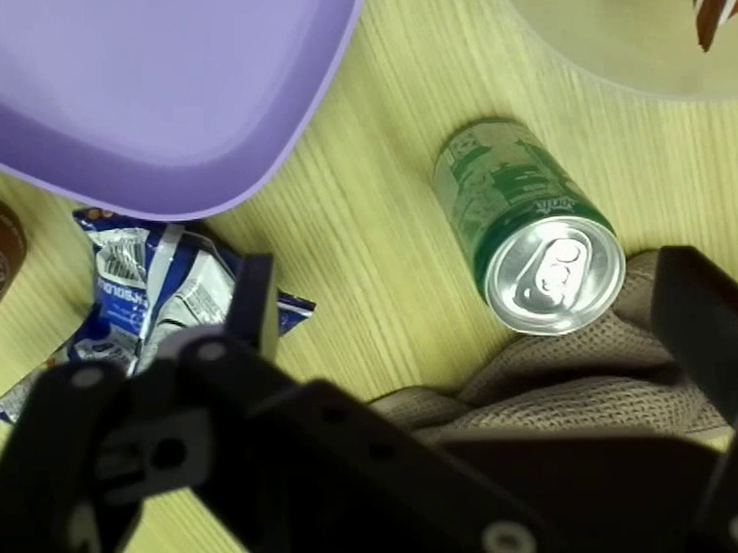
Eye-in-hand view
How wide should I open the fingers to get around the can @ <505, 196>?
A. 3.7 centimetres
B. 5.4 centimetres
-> B. 5.4 centimetres
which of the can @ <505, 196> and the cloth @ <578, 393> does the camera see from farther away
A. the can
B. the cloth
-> B. the cloth
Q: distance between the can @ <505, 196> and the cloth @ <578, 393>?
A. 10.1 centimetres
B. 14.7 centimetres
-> B. 14.7 centimetres
